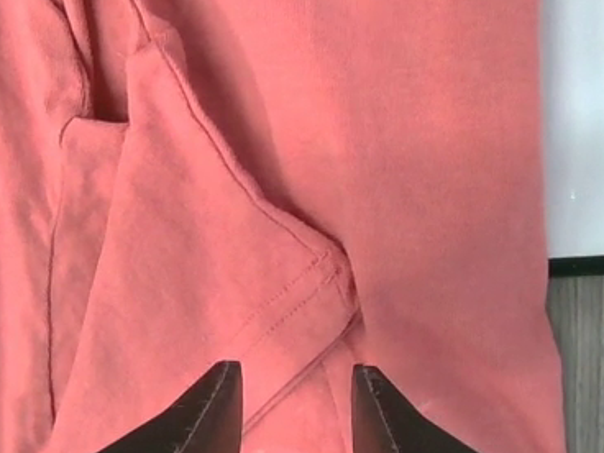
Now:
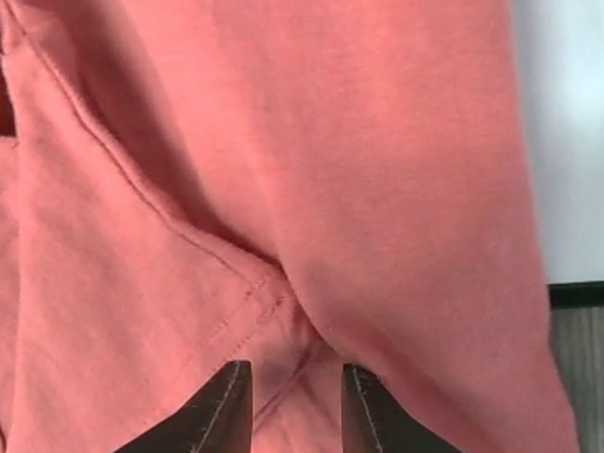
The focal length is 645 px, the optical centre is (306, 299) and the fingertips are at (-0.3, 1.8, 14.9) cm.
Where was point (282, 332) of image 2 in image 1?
[338, 297]
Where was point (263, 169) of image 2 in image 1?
[343, 159]
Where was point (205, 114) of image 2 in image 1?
[297, 112]
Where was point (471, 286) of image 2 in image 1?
[493, 260]
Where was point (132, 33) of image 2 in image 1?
[232, 44]
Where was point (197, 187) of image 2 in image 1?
[276, 173]
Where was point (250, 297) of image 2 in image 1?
[313, 267]
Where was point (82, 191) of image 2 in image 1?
[179, 170]
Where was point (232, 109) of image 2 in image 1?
[323, 109]
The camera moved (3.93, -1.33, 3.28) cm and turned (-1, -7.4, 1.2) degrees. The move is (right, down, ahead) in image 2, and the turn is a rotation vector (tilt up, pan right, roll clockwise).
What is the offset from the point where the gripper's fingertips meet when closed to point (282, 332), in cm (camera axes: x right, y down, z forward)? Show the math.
Match in image 1: (338, 297)
Lens distortion: small
Corrected for the turn = (338, 297) rotated by (1, 7.4, -1.2) degrees = (422, 284)
Parallax in x = 422 - 282 = 140 px
Pixels from centre = 422 - 306 = 116 px
Depth = (focal length * move right - pixels from centre * move ahead) / parallax = (645 * 3.93 - 116 * 3.28) / 140 = (2534.85 - 380.48) / 140 = 2154.37 / 140 = 15.4 cm
Right of the camera = (x - centre x) * depth / focal length = (282 - 306) * 15.4 / 645 = -0.6 cm
Down from the camera = (y - centre y) * depth / focal length = (332 - 299) * 15.4 / 645 = 0.8 cm
Offset = (right, down, depth) - fingertips = (-0.6, 0.8, 15.4) - (-0.3, 1.8, 14.9) = (-0.3, -1.0, 0.5) cm
If I closed now, would that point be between the fingertips? maybe
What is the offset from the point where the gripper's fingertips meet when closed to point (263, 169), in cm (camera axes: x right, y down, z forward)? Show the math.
Match in image 1: (343, 159)
Lens distortion: small
Corrected for the turn = (343, 159) rotated by (1, 7.4, -1.2) degrees = (425, 143)
Parallax in x = 425 - 263 = 162 px
Pixels from centre = 425 - 306 = 119 px
Depth = (focal length * move right - pixels from centre * move ahead) / parallax = (645 * 3.93 - 119 * 3.28) / 162 = (2534.85 - 390.32) / 162 = 2144.53 / 162 = 13.2 cm
Right of the camera = (x - centre x) * depth / focal length = (263 - 306) * 13.2 / 645 = -0.9 cm
Down from the camera = (y - centre y) * depth / focal length = (169 - 299) * 13.2 / 645 = -2.7 cm
Offset = (right, down, depth) - fingertips = (-0.9, -2.7, 13.2) - (-0.3, 1.8, 14.9) = (-0.6, -4.5, -1.7) cm
If I closed now, would that point be between the fingertips? no
